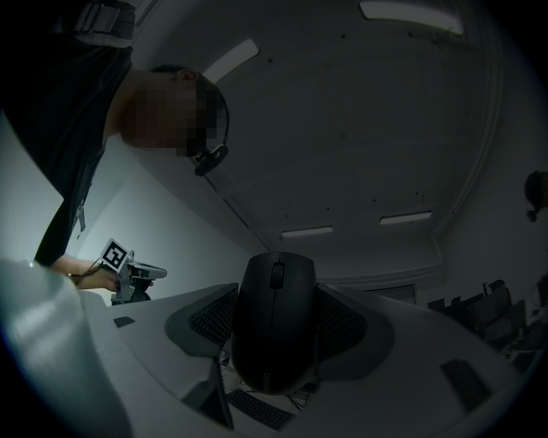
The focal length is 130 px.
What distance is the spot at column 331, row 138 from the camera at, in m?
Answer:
About 1.84 m.
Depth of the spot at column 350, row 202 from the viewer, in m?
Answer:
About 2.73 m.
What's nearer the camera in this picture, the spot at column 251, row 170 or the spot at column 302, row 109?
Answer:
The spot at column 302, row 109.
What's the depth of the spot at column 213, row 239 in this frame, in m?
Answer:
About 2.71 m.
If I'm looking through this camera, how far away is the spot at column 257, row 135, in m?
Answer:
About 2.04 m.
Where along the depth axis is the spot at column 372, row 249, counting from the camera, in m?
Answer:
About 3.11 m.
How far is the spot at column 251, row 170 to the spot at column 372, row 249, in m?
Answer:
About 3.75 m.
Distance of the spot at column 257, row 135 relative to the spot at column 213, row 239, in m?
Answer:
About 2.29 m.
